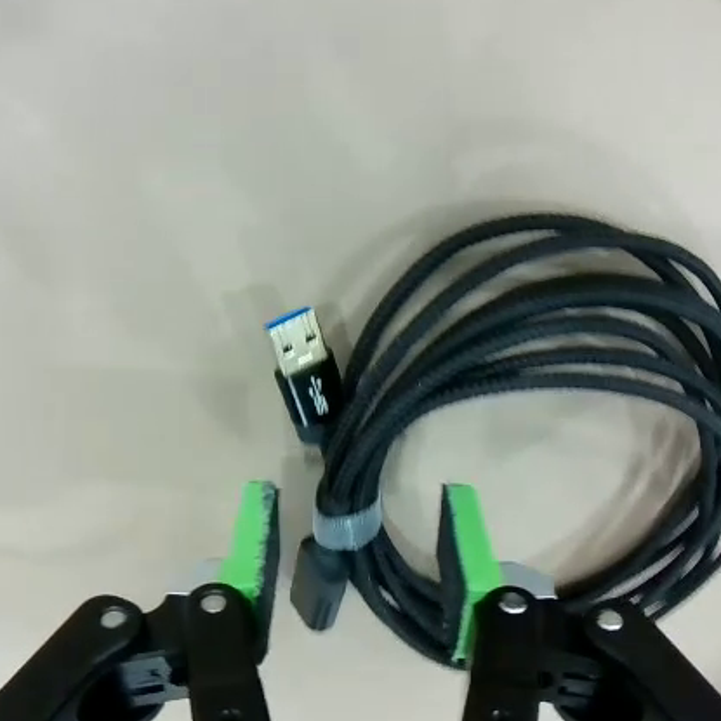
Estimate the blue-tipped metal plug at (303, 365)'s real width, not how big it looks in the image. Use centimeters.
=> About 1.5 centimeters
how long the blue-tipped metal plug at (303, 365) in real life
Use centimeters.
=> About 3.1 centimeters
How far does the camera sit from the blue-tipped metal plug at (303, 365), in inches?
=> About 5.9 inches
